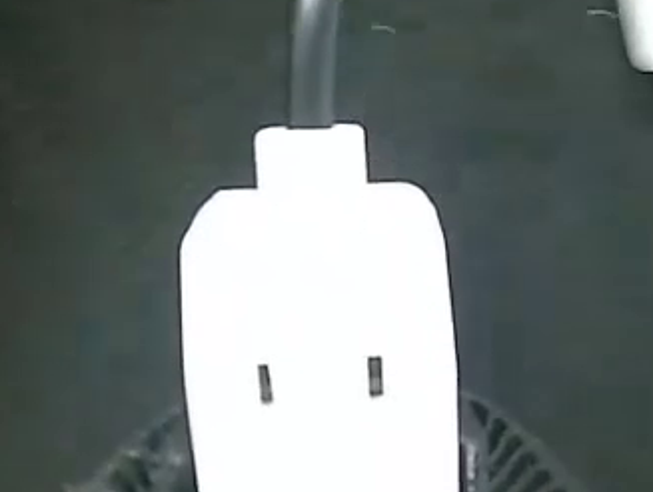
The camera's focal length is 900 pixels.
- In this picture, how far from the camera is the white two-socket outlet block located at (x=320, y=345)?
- Maybe 4.4 in.
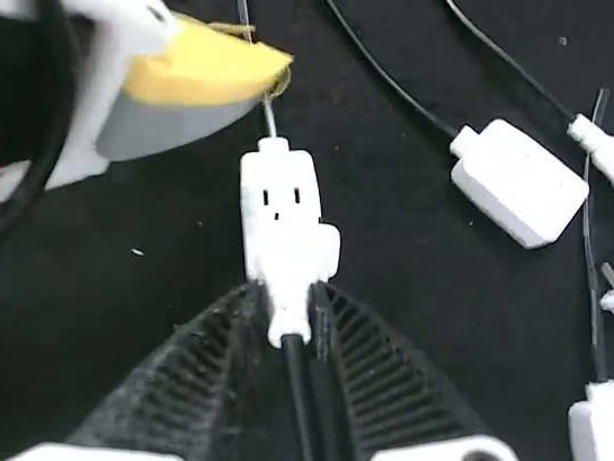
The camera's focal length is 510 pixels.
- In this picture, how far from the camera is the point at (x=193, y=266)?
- Maybe 8.1 in.
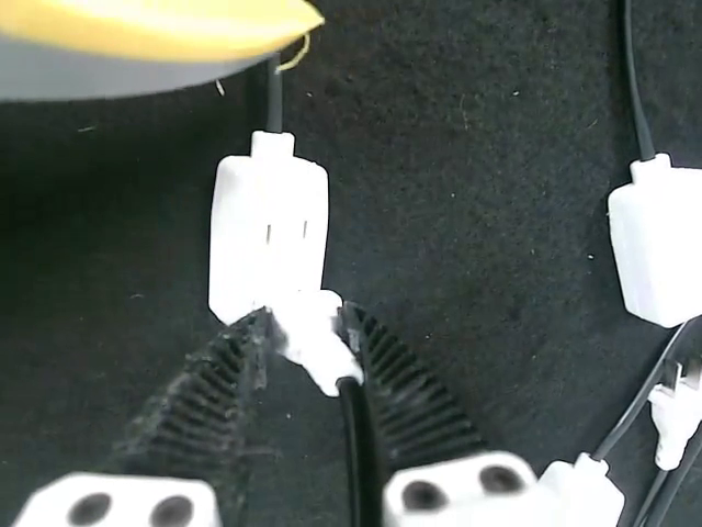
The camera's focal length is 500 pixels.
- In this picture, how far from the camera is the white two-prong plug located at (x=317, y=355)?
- Maybe 4.6 in.
